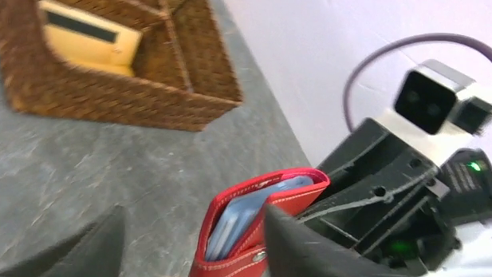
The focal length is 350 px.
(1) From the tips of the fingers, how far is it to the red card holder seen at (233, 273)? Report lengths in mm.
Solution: About 78 mm.
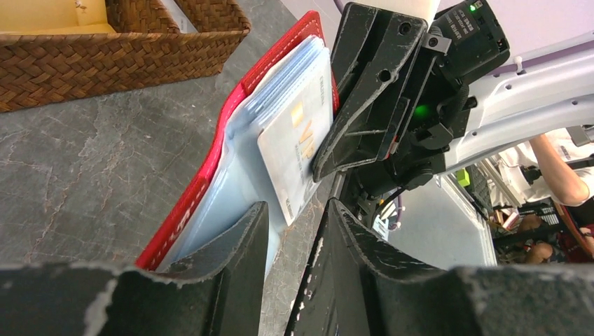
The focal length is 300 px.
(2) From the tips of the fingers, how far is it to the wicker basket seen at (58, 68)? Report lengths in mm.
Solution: About 207 mm.
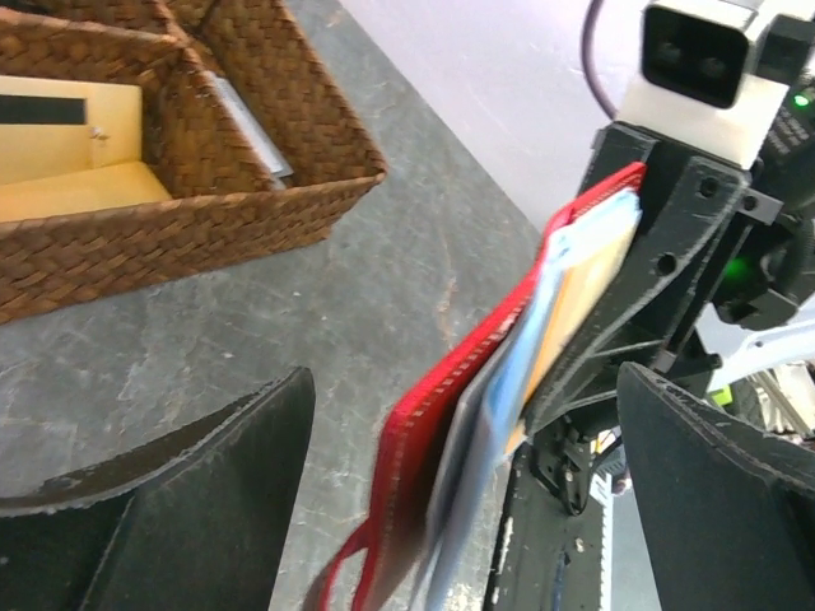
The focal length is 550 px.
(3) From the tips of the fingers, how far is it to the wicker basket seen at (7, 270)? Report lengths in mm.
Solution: About 179 mm.
